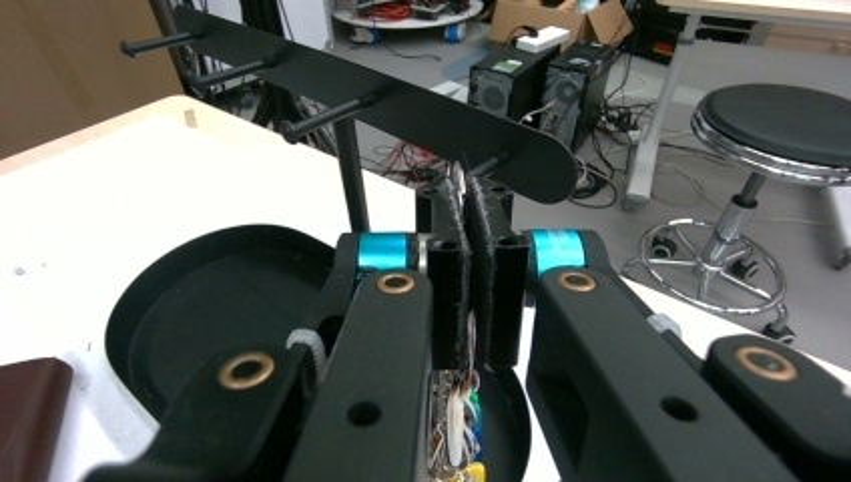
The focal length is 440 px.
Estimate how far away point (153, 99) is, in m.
1.675
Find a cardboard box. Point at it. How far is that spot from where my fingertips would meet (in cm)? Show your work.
Where the fingertips would meet: at (459, 274), depth ≈ 11.2 cm
Cardboard box: at (601, 25), depth ≈ 209.8 cm
Ahead = object depth - fingertip depth = 209.8 - 11.2 = 198.6 cm
Right of the fingertips ≈ 84.9 cm
Down from the fingertips ≈ -106.0 cm
Straight-line distance = √(ahead² + right² + down²) = √(198.6² + 84.9² + (-106.0)²) = 240.6 cm
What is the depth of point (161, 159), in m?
0.494
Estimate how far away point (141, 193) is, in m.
0.443
